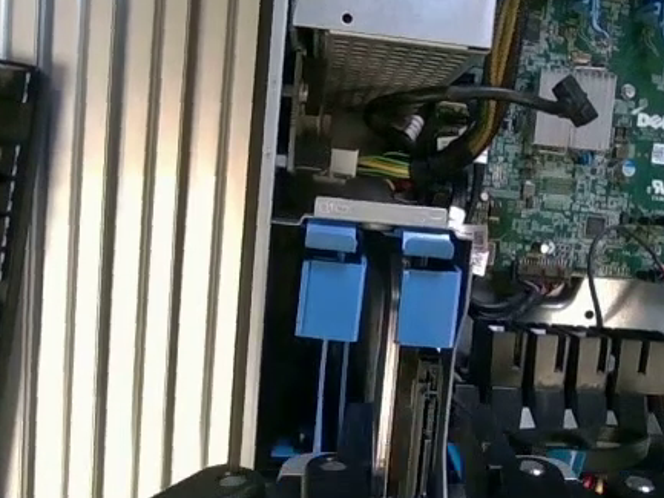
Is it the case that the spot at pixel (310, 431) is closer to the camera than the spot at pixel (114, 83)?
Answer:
Yes.
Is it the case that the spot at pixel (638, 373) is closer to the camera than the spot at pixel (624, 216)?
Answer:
Yes.
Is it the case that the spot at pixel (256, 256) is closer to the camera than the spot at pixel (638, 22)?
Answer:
Yes.
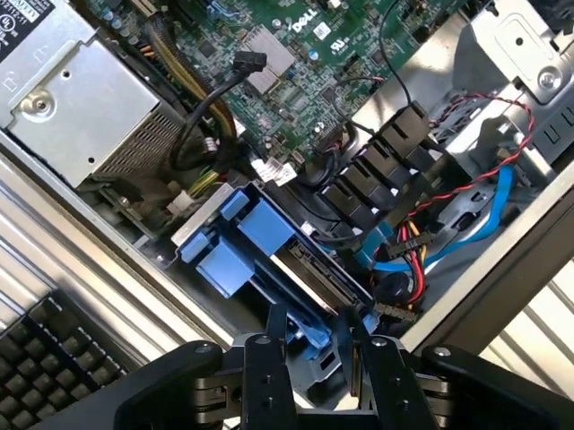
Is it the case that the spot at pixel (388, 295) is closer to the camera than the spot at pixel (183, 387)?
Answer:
No.
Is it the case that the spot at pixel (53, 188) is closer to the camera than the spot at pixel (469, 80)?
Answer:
Yes.
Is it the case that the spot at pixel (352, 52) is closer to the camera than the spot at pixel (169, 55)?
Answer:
No.
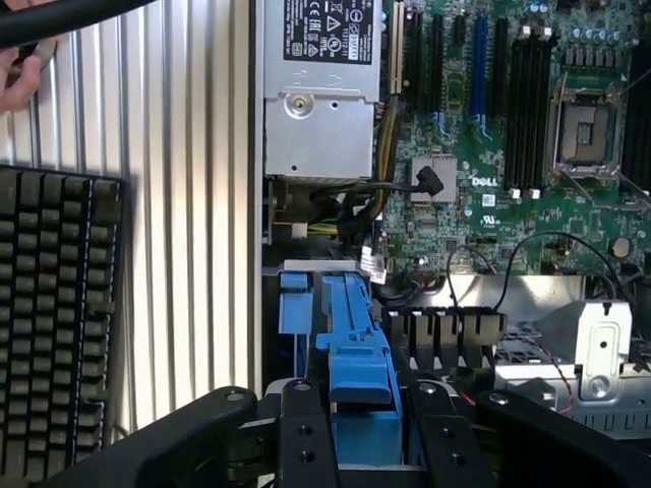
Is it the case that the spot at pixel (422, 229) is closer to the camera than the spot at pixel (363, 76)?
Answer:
No.
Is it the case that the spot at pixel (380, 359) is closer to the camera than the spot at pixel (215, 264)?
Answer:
Yes.
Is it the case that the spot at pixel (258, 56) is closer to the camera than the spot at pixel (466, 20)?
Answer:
Yes.
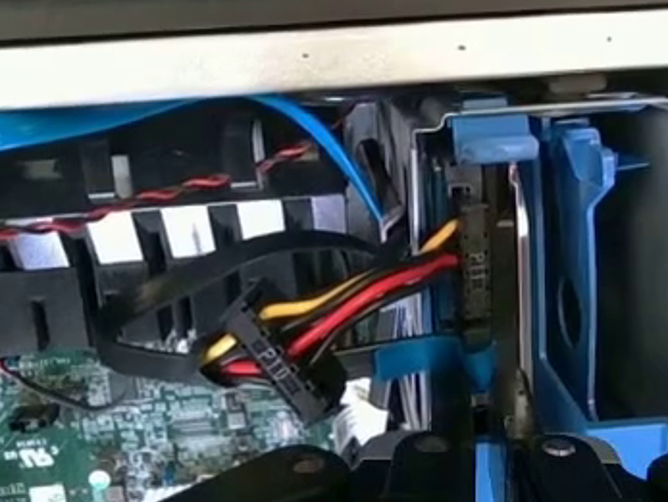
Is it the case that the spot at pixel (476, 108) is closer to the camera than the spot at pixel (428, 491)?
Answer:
No.
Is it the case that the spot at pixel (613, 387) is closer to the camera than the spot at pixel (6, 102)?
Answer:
No.
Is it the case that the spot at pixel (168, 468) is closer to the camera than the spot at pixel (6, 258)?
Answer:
No.
